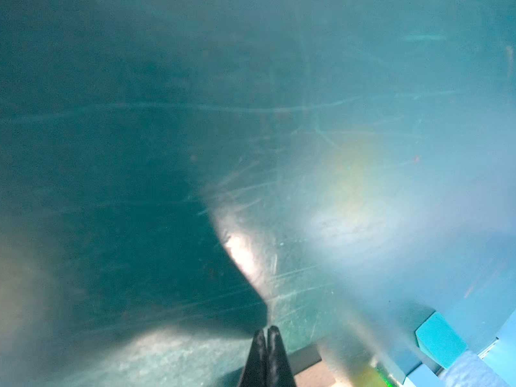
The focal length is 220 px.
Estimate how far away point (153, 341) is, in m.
0.076
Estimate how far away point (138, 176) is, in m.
0.053
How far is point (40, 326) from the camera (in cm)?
5.7
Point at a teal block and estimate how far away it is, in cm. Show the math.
Position in the image: (442, 345)
Opposite edges: (426, 354), (453, 329)
Apparent size = sqrt((453 - 426)**2 + (354 - 329)**2) = 37 px
Real size ~ 3.4 cm
Distance from the camera = focal length * real size / apparent size = 220 * 3.4 / 37 = 20.2 cm
